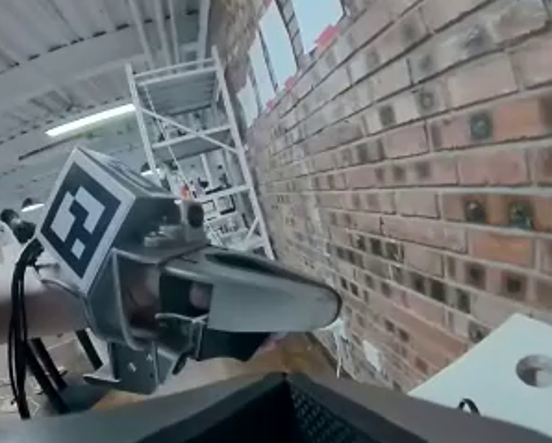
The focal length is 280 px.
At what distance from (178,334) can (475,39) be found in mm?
468

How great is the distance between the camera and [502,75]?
27.0cm

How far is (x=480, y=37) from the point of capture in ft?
0.912

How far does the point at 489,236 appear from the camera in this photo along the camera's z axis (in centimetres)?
36.1

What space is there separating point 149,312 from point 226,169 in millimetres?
2179

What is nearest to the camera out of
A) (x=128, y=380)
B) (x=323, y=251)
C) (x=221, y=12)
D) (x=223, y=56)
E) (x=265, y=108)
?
(x=128, y=380)

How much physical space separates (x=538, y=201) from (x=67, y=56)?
3.481 meters

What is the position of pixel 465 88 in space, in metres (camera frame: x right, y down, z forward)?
(0.269, -0.193, 0.330)

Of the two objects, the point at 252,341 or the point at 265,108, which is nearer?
the point at 252,341

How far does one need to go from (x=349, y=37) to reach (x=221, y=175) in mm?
1837

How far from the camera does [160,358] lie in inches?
6.14

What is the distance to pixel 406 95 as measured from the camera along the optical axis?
445mm

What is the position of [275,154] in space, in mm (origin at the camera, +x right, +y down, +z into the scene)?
(-5, -310, 1278)

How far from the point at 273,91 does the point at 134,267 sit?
1066 millimetres

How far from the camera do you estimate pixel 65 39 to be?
82.01 inches

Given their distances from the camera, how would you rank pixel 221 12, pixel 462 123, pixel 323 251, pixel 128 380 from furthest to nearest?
1. pixel 221 12
2. pixel 323 251
3. pixel 462 123
4. pixel 128 380

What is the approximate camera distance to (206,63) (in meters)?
1.769

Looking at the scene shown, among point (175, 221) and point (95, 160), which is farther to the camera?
point (175, 221)

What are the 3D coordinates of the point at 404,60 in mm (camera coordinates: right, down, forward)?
(220, -282, 420)

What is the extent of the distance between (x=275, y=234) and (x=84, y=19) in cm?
257.9

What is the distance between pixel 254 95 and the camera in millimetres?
1309

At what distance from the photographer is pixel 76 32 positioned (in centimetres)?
206.6

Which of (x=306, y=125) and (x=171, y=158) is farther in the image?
(x=171, y=158)
